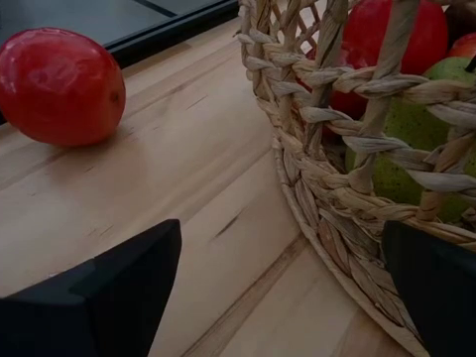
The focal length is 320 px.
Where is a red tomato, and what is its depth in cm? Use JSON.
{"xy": [57, 75], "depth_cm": 20.9}
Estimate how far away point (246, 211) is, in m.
0.224
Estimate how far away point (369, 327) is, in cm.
17.4
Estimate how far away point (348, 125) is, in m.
0.116
